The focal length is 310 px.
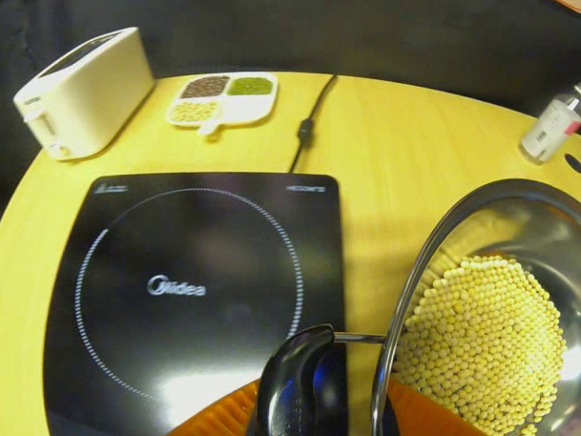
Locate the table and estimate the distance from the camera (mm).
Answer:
(381, 142), 407 mm

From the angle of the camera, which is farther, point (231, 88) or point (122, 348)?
point (231, 88)

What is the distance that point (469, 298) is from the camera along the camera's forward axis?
176mm

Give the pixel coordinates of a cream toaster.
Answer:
(85, 93)

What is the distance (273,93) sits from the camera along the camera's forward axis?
450mm

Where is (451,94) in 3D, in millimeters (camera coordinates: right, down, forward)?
(309, -292, 505)

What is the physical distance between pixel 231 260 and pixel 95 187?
19.8cm

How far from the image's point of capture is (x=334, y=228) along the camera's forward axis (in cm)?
26.7

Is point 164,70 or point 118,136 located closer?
point 118,136

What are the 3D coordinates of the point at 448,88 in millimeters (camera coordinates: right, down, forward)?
(298, -303, 494)

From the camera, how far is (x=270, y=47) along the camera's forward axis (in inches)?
18.58

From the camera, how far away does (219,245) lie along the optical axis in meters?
0.254

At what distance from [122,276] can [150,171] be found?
19.0 centimetres

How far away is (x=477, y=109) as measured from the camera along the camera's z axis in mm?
482

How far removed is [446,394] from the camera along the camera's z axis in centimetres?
13.6

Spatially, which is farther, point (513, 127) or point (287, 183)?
point (513, 127)

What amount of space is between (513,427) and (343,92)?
55.3 centimetres

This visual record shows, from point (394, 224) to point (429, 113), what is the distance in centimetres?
28.2

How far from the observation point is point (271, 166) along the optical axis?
377mm
